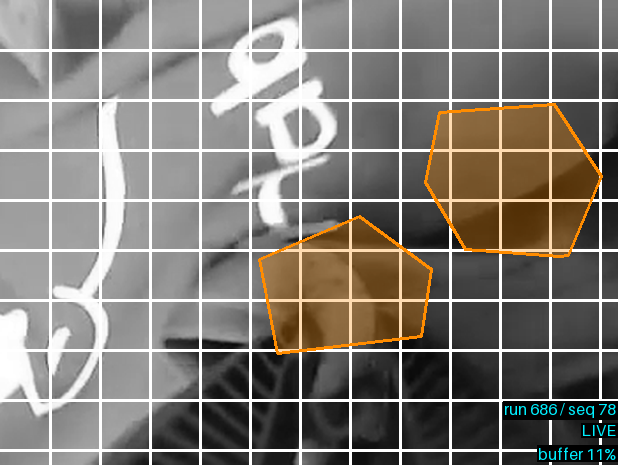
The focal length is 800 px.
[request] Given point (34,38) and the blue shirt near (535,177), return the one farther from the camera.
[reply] That would be point (34,38).
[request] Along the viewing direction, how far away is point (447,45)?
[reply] Roughly 4.7 inches.
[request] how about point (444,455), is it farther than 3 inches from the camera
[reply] Yes
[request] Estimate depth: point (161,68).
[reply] Roughly 5.9 inches from the viewpoint.
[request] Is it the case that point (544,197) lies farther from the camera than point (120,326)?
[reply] No
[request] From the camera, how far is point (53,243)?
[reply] It's roughly 6.4 inches from the lens.
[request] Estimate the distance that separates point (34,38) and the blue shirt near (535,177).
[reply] Close to 5.6 inches.
